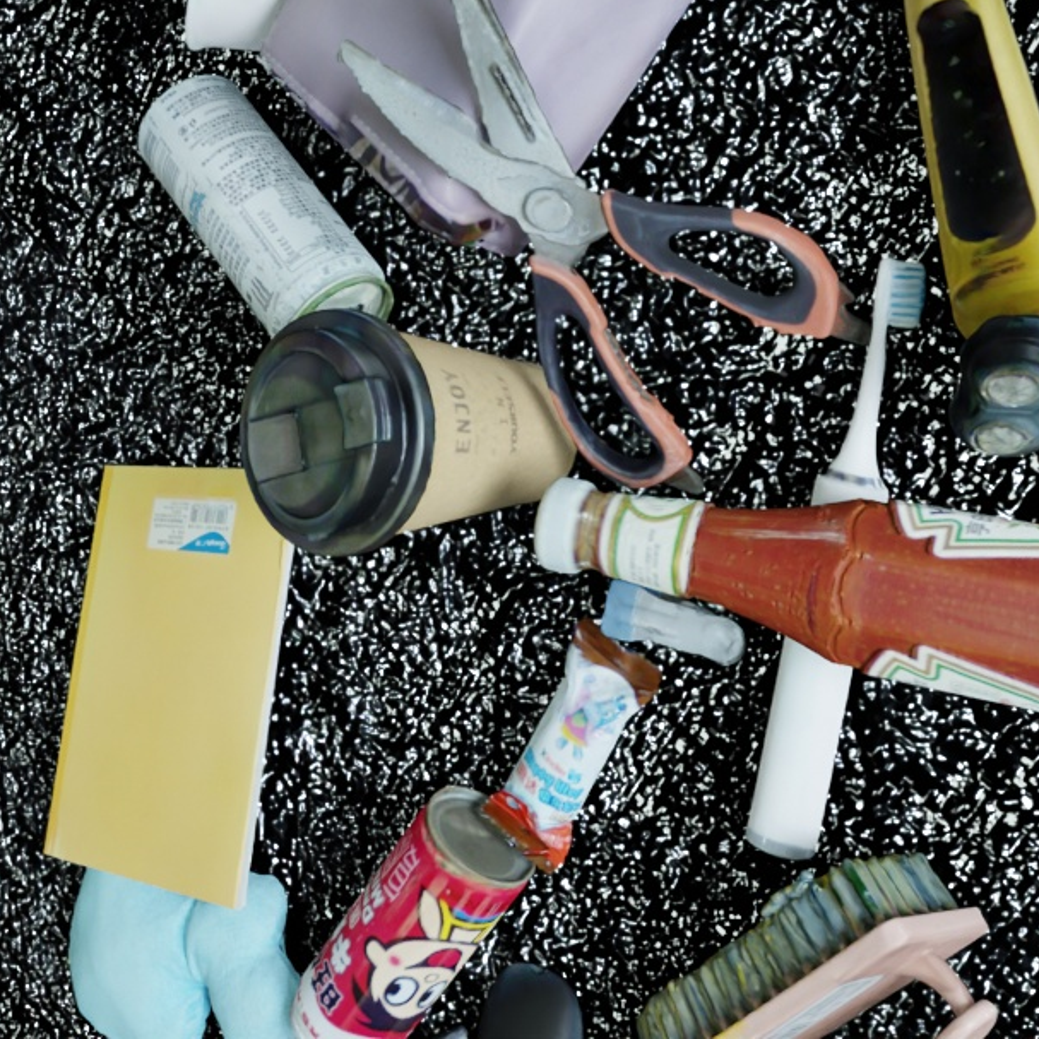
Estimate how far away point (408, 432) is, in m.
0.573
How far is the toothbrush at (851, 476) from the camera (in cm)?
57.1
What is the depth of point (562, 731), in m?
0.632
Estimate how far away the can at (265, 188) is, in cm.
73.3
